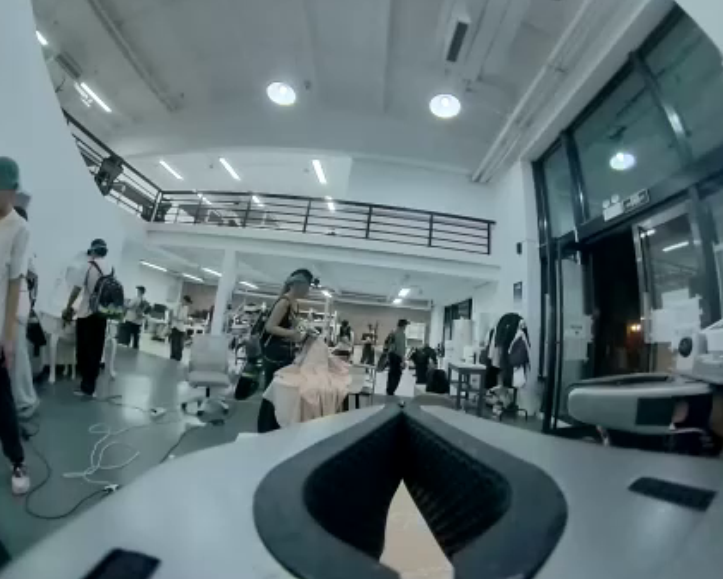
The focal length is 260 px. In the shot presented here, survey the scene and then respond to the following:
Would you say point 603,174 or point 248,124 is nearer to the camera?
point 603,174

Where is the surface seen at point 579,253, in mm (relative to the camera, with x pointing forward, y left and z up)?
(2598, -2752, 456)

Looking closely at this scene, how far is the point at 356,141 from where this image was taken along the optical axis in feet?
16.687

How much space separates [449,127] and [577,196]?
3.212 meters

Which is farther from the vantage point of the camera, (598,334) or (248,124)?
(248,124)

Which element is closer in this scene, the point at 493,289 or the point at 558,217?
the point at 558,217

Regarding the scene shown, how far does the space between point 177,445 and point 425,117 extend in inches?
256.20

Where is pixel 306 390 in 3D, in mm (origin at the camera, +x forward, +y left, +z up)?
(1665, 372, -668)

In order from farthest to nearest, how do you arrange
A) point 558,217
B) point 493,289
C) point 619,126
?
point 493,289, point 558,217, point 619,126

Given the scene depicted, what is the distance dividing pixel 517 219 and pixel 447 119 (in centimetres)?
261.3

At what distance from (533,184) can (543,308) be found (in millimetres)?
2201

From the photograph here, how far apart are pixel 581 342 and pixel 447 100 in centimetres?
408.4

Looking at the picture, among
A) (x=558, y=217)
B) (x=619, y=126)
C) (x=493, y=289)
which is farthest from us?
(x=493, y=289)

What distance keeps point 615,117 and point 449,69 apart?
2.890 metres

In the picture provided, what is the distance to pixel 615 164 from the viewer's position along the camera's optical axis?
81.52 inches

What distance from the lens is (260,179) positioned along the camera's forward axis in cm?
736.9

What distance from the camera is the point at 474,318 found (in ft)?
15.914

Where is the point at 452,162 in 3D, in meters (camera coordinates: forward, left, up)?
(4.905, -1.868, 2.704)

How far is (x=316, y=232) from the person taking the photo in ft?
16.748

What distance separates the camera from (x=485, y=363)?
151.59 inches

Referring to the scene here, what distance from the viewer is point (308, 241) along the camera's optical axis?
15.633 ft

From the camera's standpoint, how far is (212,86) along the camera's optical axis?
4686 mm

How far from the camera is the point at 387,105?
4756 mm
